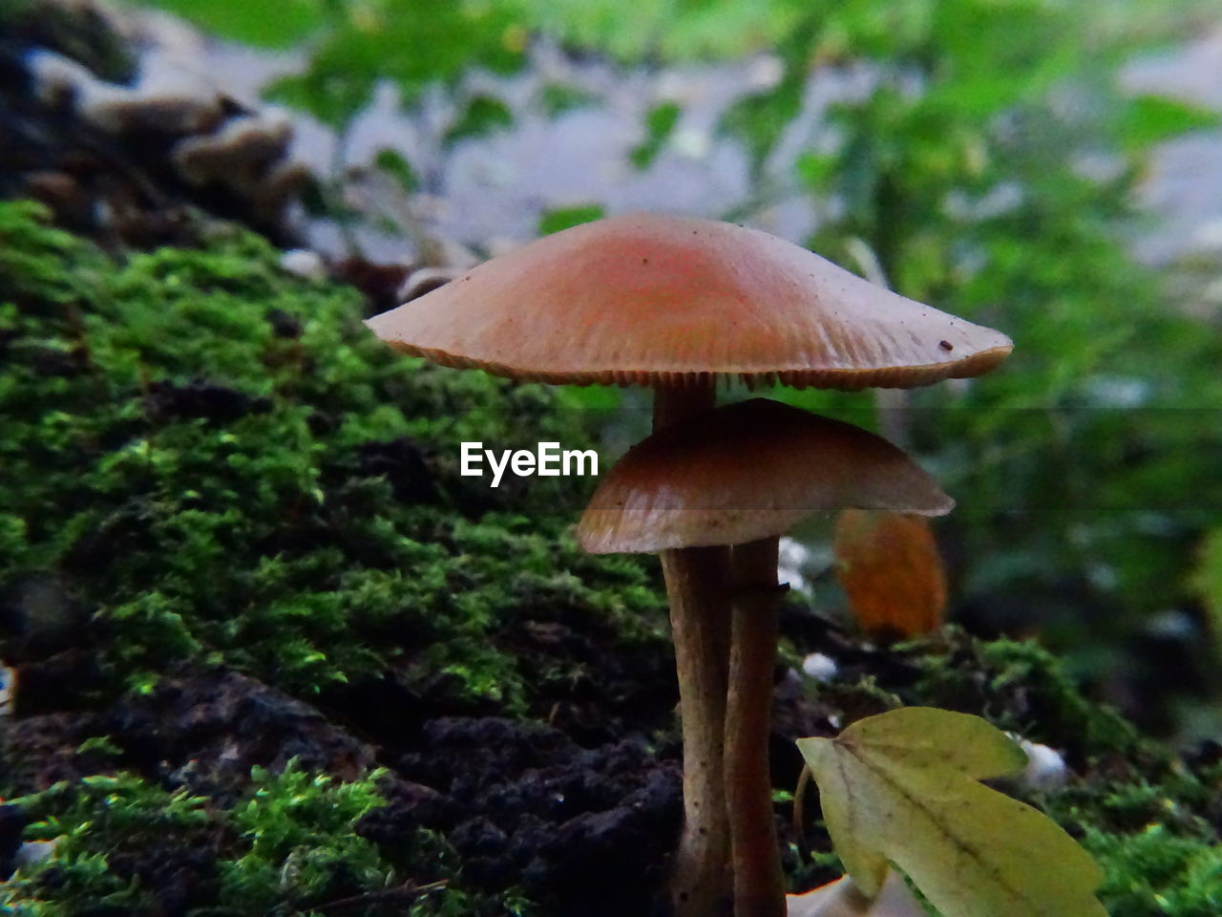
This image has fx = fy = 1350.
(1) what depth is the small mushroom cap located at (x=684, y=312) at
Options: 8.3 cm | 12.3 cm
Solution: 8.3 cm
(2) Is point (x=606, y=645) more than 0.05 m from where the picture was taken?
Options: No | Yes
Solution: Yes
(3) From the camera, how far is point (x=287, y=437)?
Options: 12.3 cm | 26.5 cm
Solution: 12.3 cm
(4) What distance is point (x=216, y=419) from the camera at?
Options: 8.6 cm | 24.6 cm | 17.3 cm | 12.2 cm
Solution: 12.2 cm
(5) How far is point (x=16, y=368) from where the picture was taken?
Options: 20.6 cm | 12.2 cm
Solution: 12.2 cm
